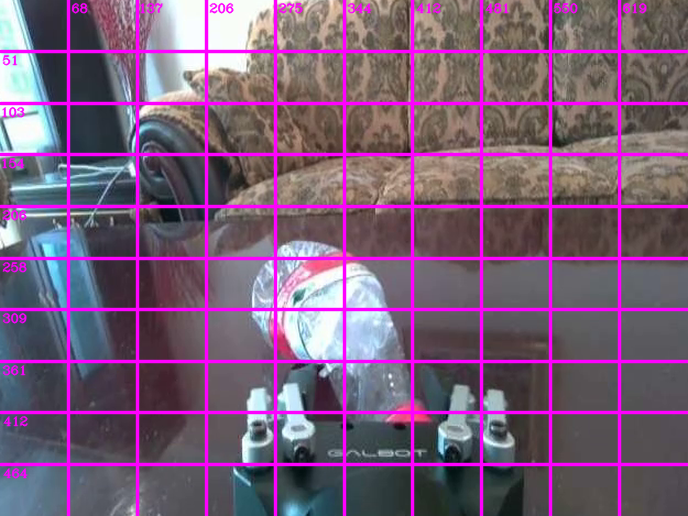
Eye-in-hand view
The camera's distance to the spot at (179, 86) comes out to 6.8 ft.
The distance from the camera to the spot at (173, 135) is 3.8 ft.
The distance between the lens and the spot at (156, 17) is 6.7 ft.
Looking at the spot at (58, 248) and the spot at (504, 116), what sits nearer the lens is the spot at (58, 248).
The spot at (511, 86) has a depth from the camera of 4.2 ft.
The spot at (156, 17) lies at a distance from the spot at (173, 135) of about 4.1 ft.
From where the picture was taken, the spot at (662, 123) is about 3.7 ft away.
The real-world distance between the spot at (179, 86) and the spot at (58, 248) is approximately 5.4 ft.
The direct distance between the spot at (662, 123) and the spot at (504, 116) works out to 1.5 ft.
